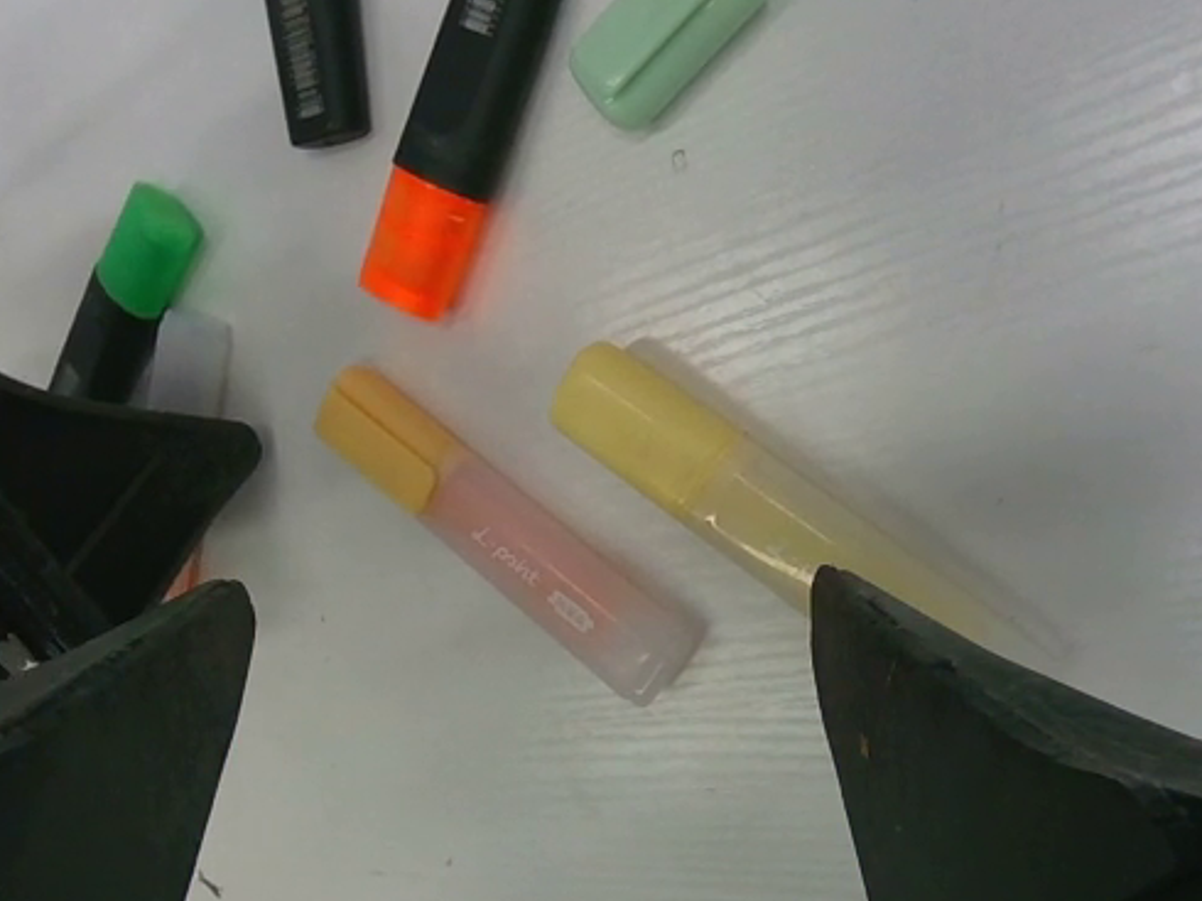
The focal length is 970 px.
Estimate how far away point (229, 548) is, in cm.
30.5
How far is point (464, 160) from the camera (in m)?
0.224
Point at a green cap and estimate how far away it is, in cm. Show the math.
Location: (155, 241)
Edge pixels: (125, 309), (175, 197)
Size in the image = √((175 − 125)² + (309 − 197)²) = 123 px
Physical size ≈ 3.7 cm
Distance from the camera = focal length × physical size / size in the image = 970 × 3.7 / 123 = 29.2 cm
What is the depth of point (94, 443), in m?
0.234
